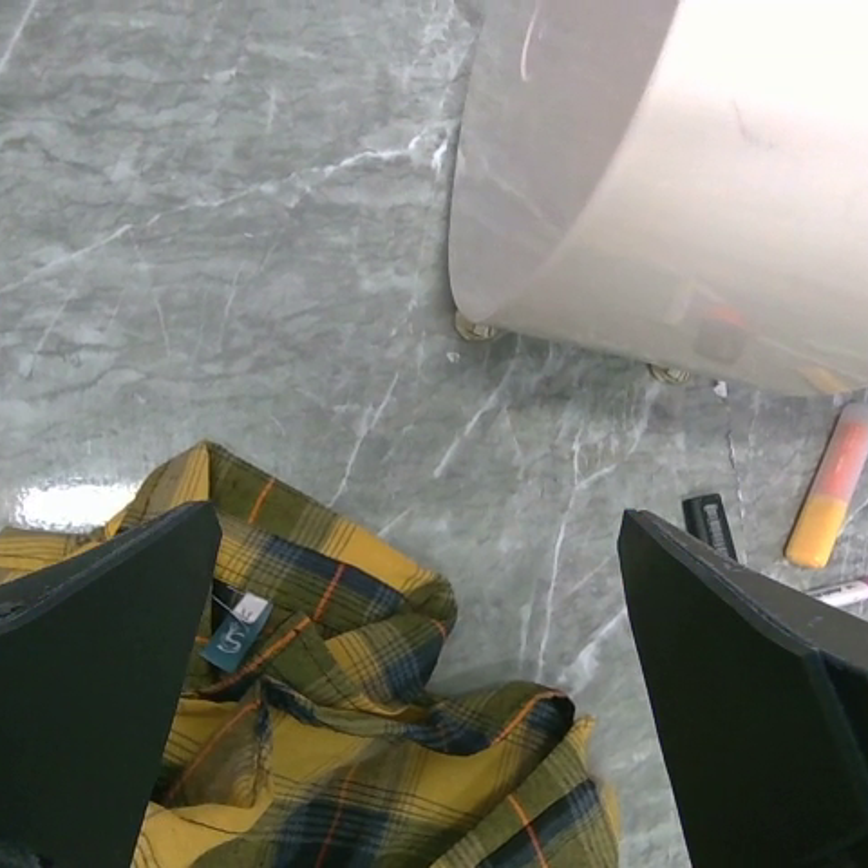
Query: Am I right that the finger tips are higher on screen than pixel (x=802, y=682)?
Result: yes
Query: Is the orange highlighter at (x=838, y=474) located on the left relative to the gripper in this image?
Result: no
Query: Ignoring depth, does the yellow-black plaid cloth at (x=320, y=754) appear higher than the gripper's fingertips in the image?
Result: no
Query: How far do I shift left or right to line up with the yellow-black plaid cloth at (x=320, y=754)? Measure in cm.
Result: 4.4cm left
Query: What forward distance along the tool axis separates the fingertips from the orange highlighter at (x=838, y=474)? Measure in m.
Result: 0.184m
